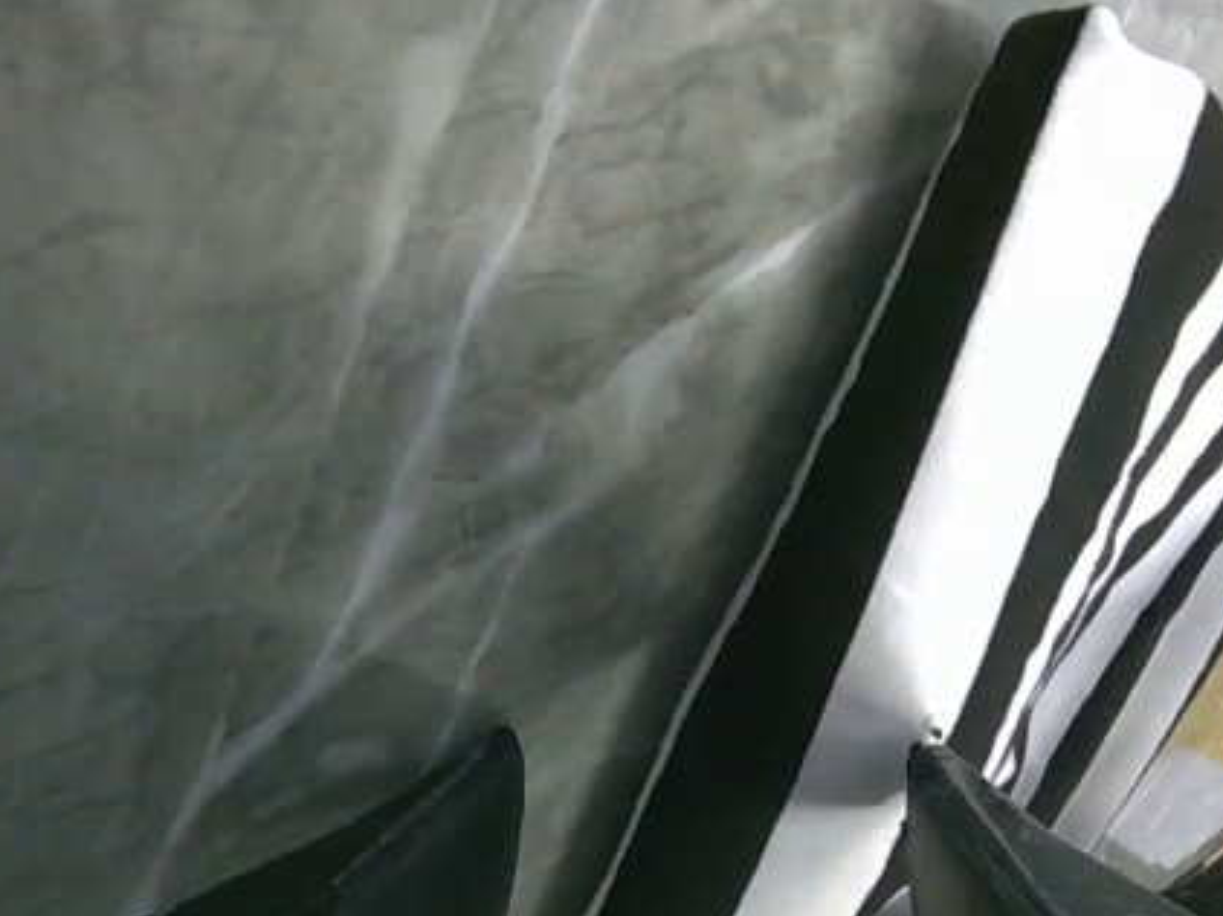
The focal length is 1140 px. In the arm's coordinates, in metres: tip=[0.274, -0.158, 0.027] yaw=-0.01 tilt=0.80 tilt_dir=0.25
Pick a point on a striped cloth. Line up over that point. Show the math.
Striped cloth: pixel (1094, 462)
Going straight down, the gripper lands at: (608, 685)
Gap right in the picture ~ 0.062 m
Gap up in the picture ~ 0.026 m
Picture right, in the arm's axes = (cos(yaw), sin(yaw)) = (cos(-0.01), sin(-0.01)) = (1.000, -0.010)
Picture up, in the arm's axes = (-sin(yaw), cos(yaw)) = (0.010, 1.000)
Move = gap right * picture right + gap up * picture up = 0.062 * (1.000, -0.010) + 0.026 * (0.010, 1.000) = (0.062, 0.025) m
New position = tip + move = (0.274, -0.158) + (0.062, 0.025) = (0.336, -0.133) m
Distance to move = sqrt(0.062**2 + 0.025**2) = 0.067 m
Lined up before the move (within 0.02 m)? 0.067 >= 0.02, so no
